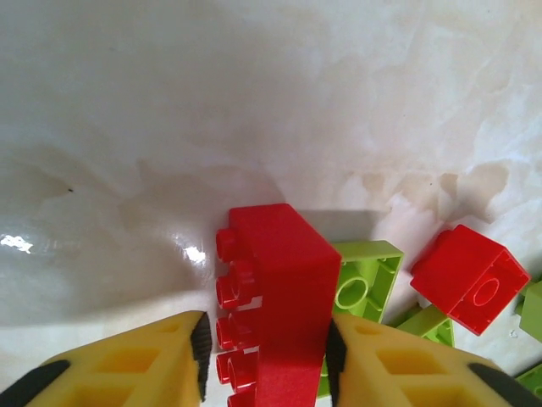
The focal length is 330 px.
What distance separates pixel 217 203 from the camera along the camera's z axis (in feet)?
0.311

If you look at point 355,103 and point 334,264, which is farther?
point 355,103

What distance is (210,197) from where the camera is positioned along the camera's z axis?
0.307 feet

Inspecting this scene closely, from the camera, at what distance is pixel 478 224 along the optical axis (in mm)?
145

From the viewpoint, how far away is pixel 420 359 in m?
0.069

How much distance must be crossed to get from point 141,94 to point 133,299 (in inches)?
2.28

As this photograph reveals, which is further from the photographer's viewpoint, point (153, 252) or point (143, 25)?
point (153, 252)

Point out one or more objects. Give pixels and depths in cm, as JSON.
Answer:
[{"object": "long red studded plastic brick", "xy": [284, 280], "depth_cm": 7.4}]

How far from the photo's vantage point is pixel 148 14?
0.071 meters

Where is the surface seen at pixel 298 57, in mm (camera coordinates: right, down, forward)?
(9, -39, 87)

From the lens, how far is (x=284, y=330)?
8.0cm

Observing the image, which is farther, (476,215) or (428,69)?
(476,215)

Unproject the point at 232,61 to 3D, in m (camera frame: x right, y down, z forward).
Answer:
(-0.008, -0.035, 0.081)

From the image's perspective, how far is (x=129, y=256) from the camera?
0.301ft

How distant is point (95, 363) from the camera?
6.4 centimetres

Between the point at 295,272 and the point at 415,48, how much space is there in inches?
3.01

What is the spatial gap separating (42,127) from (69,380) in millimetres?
52

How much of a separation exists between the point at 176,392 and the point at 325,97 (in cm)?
8.1
